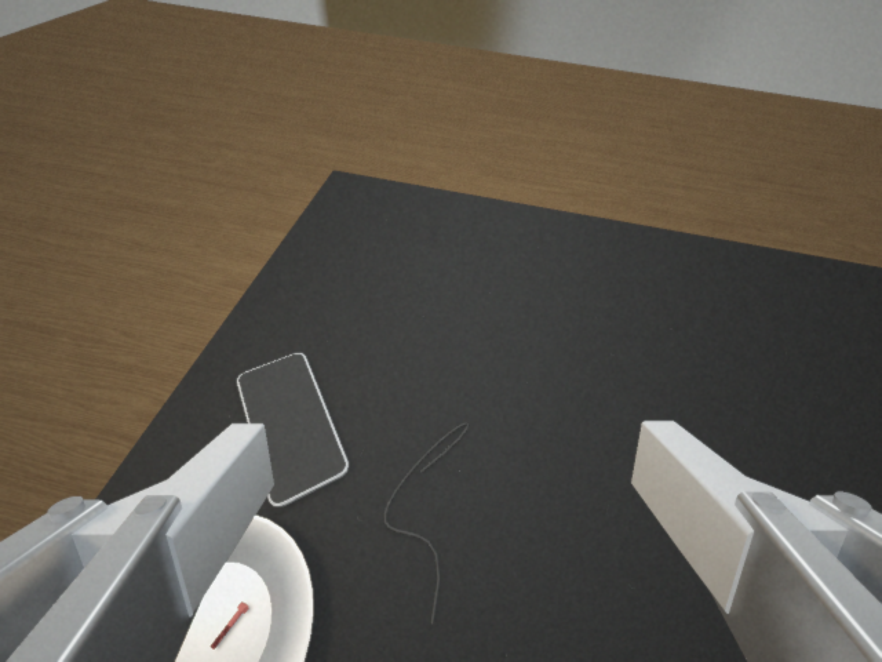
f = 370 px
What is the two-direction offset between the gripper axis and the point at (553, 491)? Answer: right: 0.110 meters; down: 0.202 meters
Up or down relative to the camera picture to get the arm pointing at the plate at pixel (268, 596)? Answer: down
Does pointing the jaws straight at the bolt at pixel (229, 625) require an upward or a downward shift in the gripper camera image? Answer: down
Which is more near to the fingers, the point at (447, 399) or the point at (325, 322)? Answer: the point at (447, 399)
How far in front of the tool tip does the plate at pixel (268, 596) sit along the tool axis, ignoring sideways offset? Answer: approx. 0.140 meters
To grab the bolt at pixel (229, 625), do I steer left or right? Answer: left
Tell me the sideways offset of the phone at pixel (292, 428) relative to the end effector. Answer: left: 0.156 meters
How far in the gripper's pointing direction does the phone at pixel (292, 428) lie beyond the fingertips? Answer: approx. 0.252 meters
